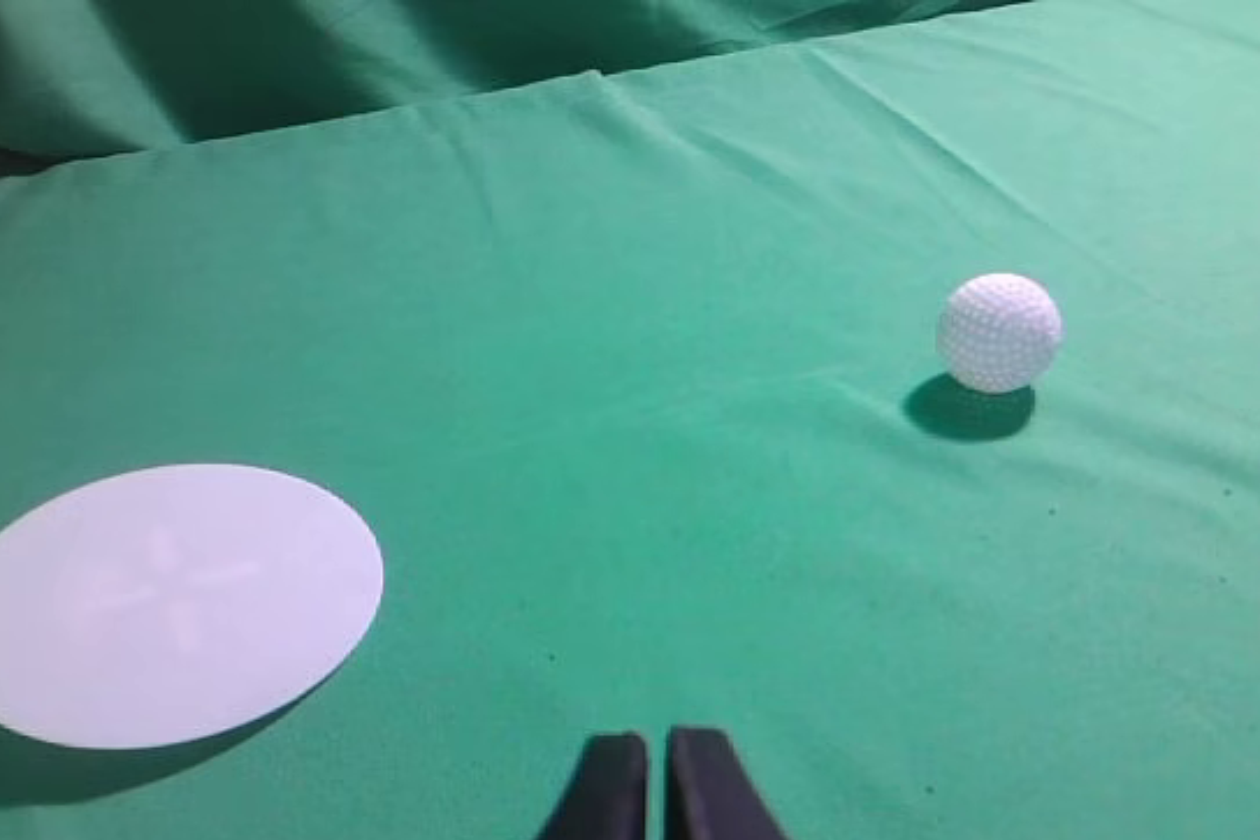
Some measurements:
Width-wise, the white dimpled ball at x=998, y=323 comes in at 3.8 cm.
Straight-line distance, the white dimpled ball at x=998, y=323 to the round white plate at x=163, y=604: 26.9 cm.
